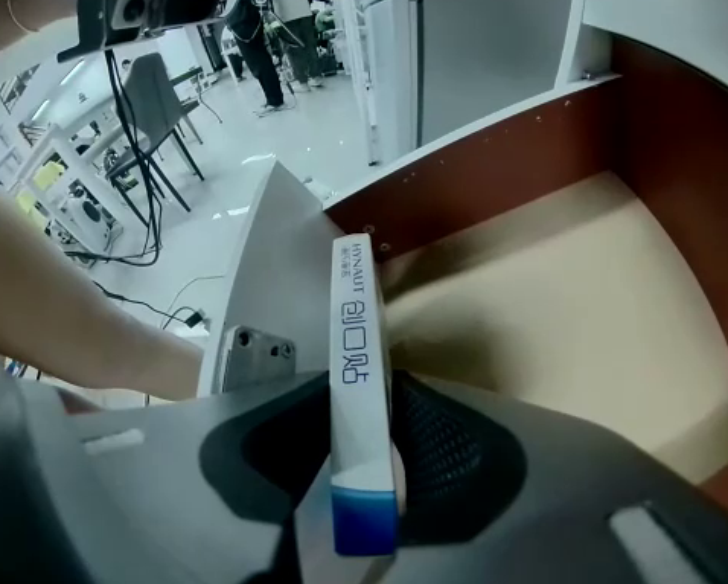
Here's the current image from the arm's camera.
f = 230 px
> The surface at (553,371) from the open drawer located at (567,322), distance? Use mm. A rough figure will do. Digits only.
37
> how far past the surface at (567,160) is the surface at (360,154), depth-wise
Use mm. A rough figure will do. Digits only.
1019
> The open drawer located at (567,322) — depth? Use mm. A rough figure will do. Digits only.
137
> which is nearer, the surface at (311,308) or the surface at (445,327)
surface at (311,308)
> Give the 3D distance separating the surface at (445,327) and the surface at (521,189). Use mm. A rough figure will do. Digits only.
139
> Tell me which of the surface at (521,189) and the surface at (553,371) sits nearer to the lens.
surface at (553,371)
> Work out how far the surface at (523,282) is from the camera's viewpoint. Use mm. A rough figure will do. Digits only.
165
